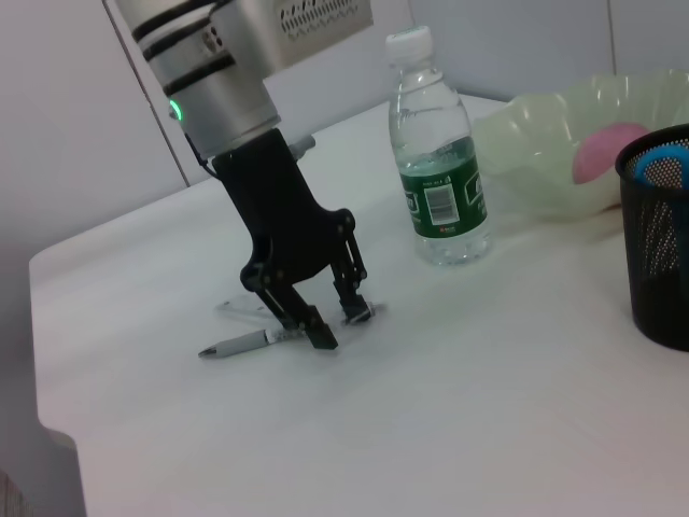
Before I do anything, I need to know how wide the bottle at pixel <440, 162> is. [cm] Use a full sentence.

The real-world width of the bottle at pixel <440, 162> is close to 5.8 cm.

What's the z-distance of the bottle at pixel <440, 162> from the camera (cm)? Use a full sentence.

The range from the camera to the bottle at pixel <440, 162> is 47.4 cm.

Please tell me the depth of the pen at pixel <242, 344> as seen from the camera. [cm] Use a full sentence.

Along the camera's viewing axis, the pen at pixel <242, 344> is 49.3 cm out.

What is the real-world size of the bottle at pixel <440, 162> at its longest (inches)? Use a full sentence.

Measured along its longest side, the bottle at pixel <440, 162> is about 7.0 in.

